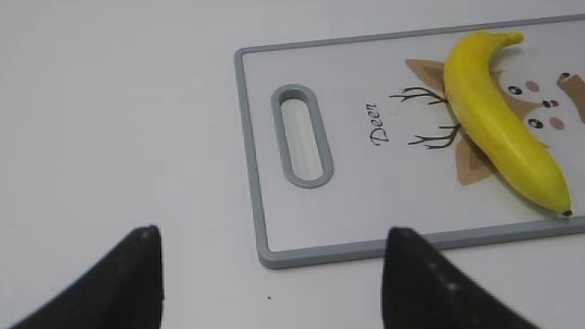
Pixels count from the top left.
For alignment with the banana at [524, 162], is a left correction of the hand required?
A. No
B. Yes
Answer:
A
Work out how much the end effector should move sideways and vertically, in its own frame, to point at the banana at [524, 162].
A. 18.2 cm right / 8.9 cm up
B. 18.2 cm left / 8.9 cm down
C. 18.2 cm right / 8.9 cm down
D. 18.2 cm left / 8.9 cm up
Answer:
C
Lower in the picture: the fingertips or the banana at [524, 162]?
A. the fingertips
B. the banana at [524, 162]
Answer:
A
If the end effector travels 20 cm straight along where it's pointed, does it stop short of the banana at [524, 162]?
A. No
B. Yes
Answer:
B
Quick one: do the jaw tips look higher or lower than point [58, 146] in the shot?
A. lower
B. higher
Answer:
A
